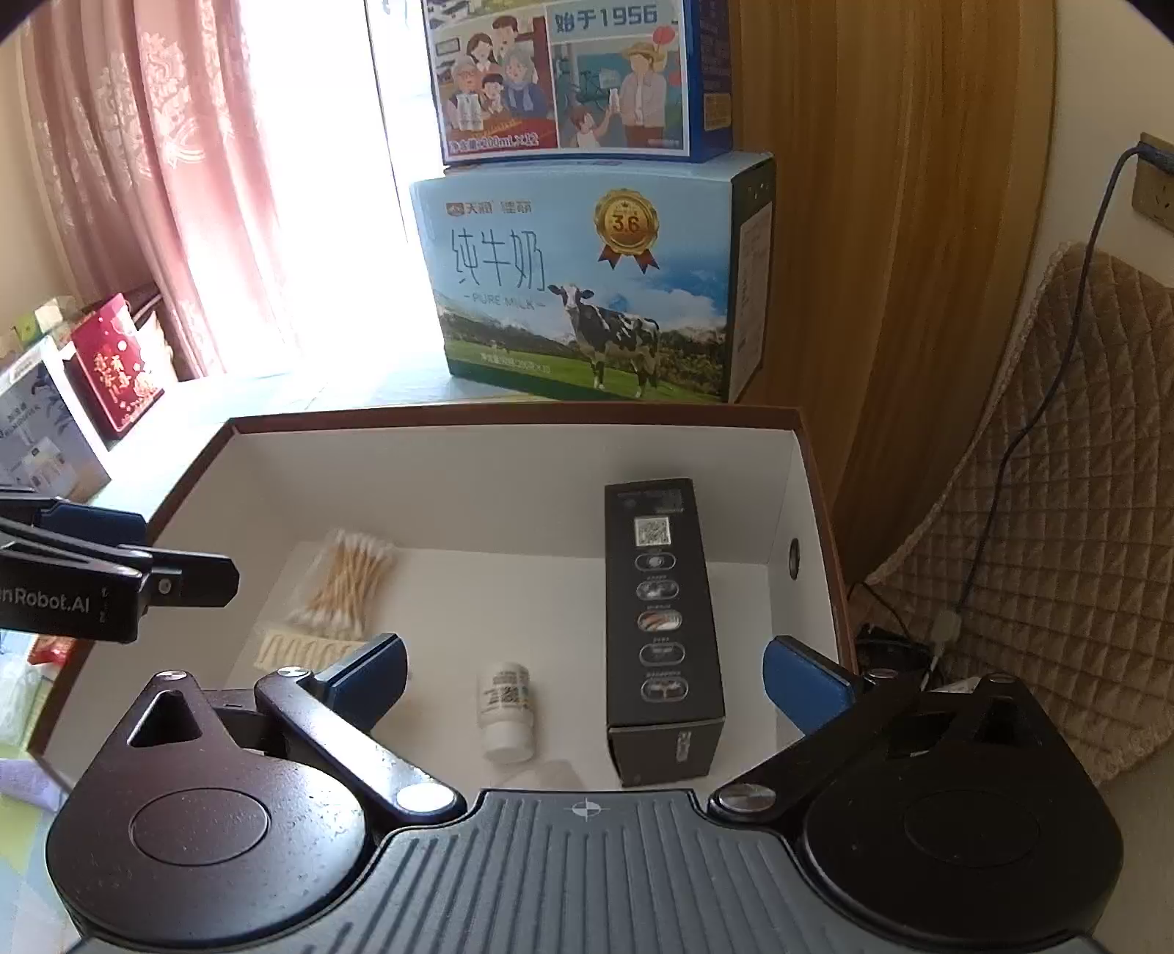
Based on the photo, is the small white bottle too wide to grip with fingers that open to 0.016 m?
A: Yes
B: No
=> A
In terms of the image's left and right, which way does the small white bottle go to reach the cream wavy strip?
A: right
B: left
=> B
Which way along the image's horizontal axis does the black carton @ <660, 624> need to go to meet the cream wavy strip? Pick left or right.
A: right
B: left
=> B
